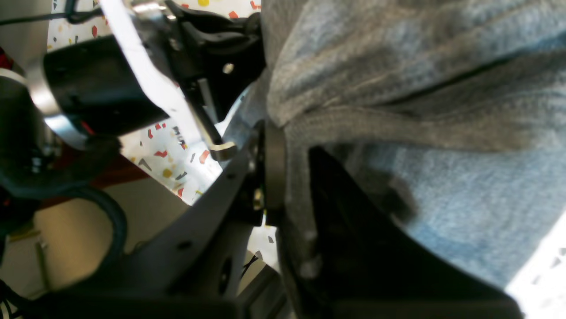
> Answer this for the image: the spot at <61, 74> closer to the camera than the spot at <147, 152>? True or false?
True
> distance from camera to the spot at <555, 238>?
15.1 centimetres
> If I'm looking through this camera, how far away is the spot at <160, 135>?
30.1 centimetres
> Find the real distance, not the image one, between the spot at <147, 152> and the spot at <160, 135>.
3.4 centimetres
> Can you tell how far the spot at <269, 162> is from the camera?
9.3 centimetres
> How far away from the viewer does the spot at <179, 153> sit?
29.2 centimetres
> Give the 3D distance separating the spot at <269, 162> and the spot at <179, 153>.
23.2 centimetres
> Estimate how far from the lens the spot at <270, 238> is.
25.2 centimetres
